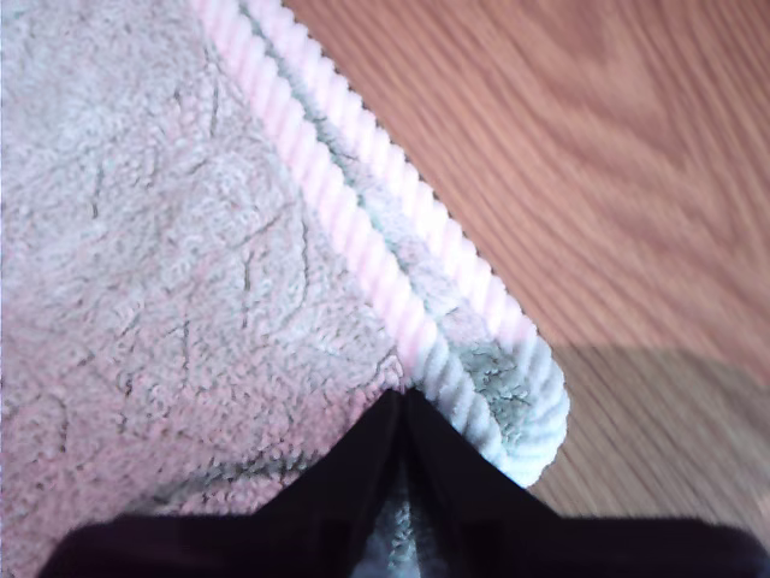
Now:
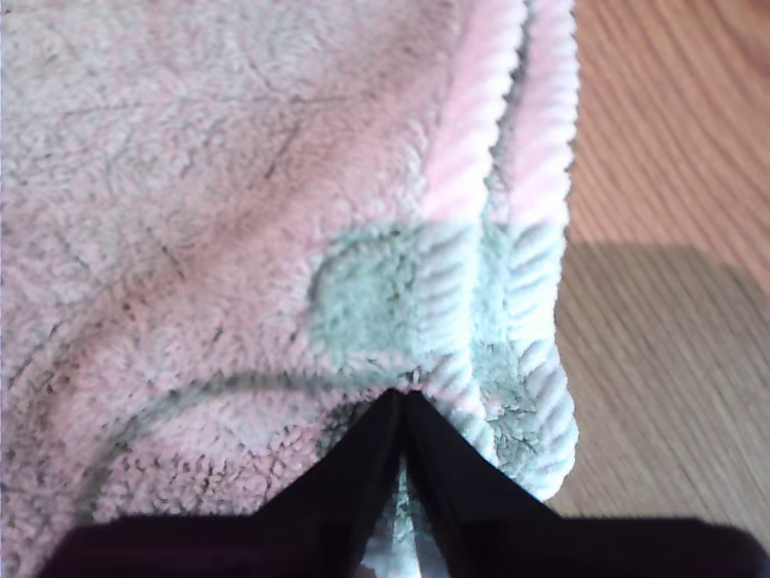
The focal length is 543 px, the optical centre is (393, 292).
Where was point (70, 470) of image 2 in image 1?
out of view
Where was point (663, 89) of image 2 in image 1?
[480, 173]
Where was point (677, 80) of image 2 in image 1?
[492, 164]
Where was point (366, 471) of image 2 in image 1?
on the gripper
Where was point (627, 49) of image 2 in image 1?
[444, 141]
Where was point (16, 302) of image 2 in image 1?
out of view
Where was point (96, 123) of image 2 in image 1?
out of view
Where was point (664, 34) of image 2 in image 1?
[476, 126]
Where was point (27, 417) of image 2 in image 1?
out of view
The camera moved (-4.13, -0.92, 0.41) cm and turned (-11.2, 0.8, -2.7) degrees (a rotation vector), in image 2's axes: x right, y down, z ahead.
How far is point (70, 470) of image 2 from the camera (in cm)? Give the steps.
Same point in image 1: out of view, so can't triangulate
Depth by eye ~ 12.3 cm
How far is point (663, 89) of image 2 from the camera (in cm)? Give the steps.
Same point in image 1: (480, 173)
Lens distortion: small
With the camera's turn undone = (480, 173) rotated by (11.2, -0.8, 2.7) degrees = (486, 60)
Shift in x = 486 - 663 = -177 px
Pixels from centre = 486 - 393 = 93 px
Depth = (focal length * move right - pixels from centre * move ahead) / shift = (543 * (-4.13) - 93 * 0.41) / (-177) = (-2242.59 - 38.13) / (-177) = -2280.72 / (-177) = 12.9 cm
